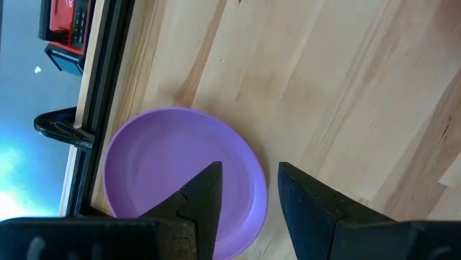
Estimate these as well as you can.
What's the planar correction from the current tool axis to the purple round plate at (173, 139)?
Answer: Go 7.9 centimeters to the left and 4.7 centimeters down.
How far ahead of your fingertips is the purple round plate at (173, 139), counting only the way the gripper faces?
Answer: 15.9 centimeters or so.
